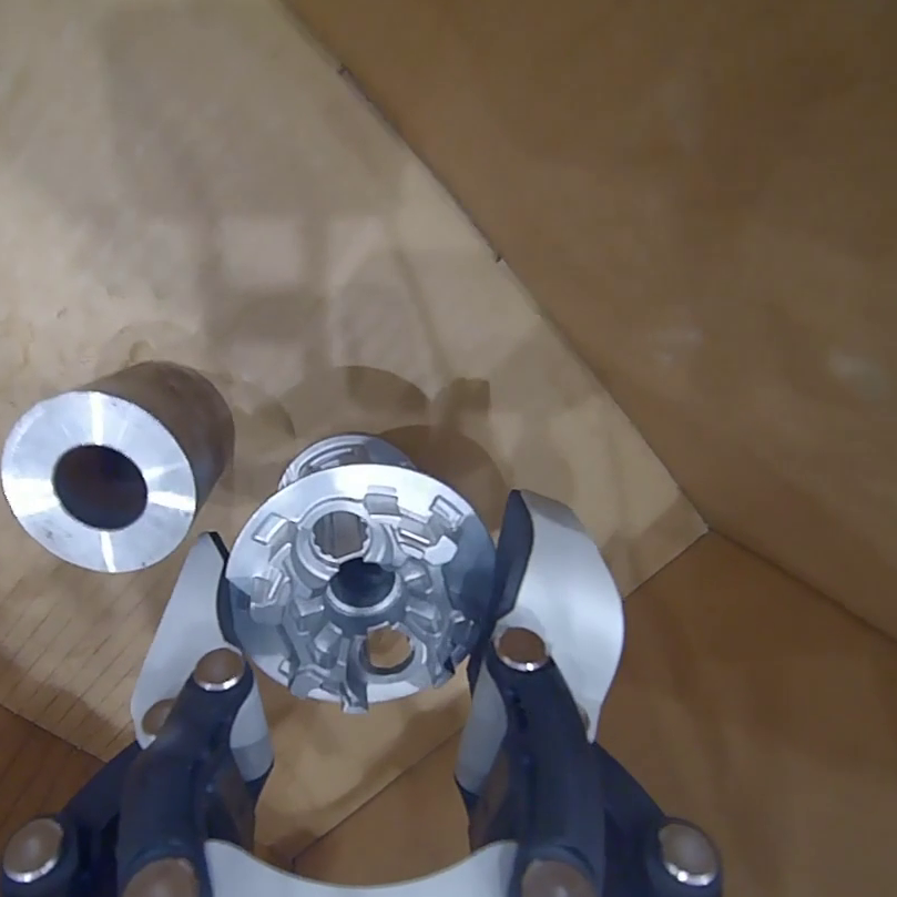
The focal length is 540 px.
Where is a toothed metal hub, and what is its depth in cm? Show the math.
Pixel: (359, 577)
Endpoints: (288, 687), (434, 477)
Span in the image = √((434 - 288)² + (687 - 477)²) = 256 px
Physical span ≈ 5.3 cm
Depth = focal length × physical span / span in the image = 540 × 5.3 / 256 = 11.2 cm
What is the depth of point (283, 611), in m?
0.11
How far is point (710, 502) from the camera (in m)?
0.16
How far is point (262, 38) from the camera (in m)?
0.12
